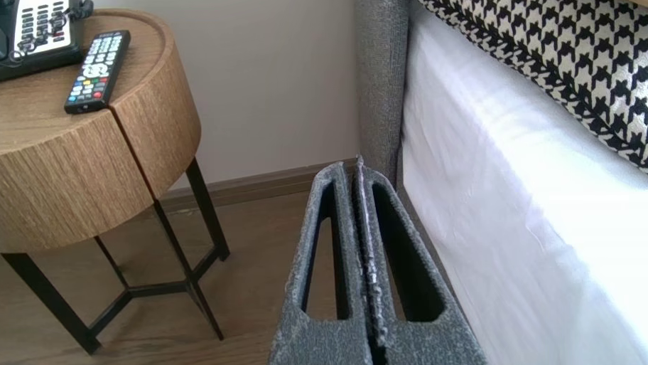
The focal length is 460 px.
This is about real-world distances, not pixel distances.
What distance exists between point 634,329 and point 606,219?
0.087 m

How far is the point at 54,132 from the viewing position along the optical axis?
0.504 metres

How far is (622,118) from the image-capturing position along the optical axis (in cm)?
35.8

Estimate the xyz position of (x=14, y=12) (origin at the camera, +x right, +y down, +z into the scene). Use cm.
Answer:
(-44.8, -24.5, 65.1)

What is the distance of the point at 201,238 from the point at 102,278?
23.9 centimetres

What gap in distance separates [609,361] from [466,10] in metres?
0.360

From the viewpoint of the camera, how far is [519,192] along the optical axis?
0.432 meters

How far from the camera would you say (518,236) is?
1.466ft

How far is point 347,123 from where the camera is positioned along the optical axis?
111.0 centimetres

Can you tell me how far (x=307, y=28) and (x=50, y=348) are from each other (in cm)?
84.6

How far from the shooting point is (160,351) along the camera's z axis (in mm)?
893

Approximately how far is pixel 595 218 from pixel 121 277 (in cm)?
95.0

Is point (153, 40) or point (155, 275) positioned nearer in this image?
point (153, 40)

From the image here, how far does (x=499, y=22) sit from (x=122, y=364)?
883mm

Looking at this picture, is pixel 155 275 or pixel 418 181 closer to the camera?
pixel 418 181

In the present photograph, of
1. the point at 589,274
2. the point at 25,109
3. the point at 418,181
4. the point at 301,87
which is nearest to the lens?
the point at 589,274

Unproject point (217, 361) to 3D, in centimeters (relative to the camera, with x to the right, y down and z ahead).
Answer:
(-20.7, 34.7, 86.9)

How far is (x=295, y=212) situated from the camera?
1.104 meters

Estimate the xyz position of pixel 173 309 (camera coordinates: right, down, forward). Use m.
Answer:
(-0.323, 0.272, 0.957)

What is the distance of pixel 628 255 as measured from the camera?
0.349 m

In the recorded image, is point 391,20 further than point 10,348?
No

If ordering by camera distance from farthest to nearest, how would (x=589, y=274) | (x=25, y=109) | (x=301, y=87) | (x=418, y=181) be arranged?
(x=301, y=87) > (x=418, y=181) > (x=25, y=109) > (x=589, y=274)

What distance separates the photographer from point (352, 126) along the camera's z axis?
1.118 m
